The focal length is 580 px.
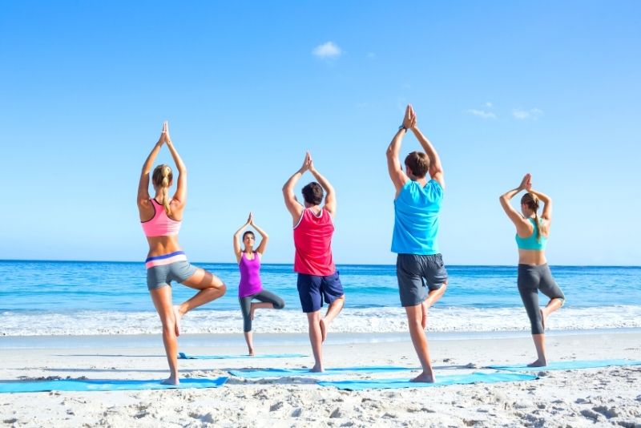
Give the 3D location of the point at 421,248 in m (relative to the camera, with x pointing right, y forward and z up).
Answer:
(0.88, 5.07, -0.30)

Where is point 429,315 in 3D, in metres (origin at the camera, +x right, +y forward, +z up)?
(2.95, 15.65, -2.73)

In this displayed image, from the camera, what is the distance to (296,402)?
13.9ft

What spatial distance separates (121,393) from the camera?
4770 millimetres

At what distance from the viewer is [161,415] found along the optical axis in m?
3.92

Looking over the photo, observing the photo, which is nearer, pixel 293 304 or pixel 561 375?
pixel 561 375

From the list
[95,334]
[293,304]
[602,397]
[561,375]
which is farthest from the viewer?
[293,304]

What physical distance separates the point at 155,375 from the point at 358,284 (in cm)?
2775

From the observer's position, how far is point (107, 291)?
24.8 metres

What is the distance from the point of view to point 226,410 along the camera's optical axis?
3.99 meters

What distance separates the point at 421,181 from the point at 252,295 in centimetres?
337

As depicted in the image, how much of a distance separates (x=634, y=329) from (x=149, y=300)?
15.5 m

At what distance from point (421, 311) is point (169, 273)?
2.21m

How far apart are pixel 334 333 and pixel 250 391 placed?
21.3ft

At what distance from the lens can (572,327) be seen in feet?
42.1

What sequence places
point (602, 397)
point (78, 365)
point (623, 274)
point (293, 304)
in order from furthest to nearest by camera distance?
point (623, 274)
point (293, 304)
point (78, 365)
point (602, 397)

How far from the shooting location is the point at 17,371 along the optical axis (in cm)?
618

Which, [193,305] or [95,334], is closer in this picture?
[193,305]

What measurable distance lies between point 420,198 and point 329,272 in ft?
4.54

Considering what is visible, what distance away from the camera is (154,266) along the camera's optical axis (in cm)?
490

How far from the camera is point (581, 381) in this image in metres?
5.29

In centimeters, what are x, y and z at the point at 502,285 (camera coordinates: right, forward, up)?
(1054, 3356, -415)

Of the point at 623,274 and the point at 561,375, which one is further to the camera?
the point at 623,274
